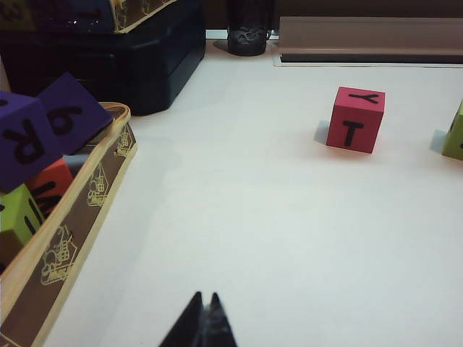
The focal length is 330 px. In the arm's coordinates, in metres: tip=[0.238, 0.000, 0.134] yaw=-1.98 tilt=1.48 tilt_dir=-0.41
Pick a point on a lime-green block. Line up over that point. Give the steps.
Lime-green block: pixel (449, 151)
Where the gripper would land: below the picture
Offset right in the picture ~ 0.228 m
Offset up in the picture ~ 0.249 m
Picture right, in the arm's axes = (cos(yaw), sin(yaw)) = (cos(-1.98), sin(-1.98)) = (-0.398, -0.917)
Picture up, in the arm's axes = (-sin(yaw), cos(yaw)) = (0.917, -0.398)
Move = offset right * picture right + offset up * picture up = 0.228 * (-0.398, -0.917) + 0.249 * (0.917, -0.398) = (0.138, -0.308) m
Target = tip + move = (0.238, 0.000) + (0.138, -0.308) = (0.376, -0.308) m
Distance to move = sqrt(0.138**2 + (-0.308)**2) = 0.338 m
Already lined up (within 0.02 m)? 0.338 >= 0.02, so no
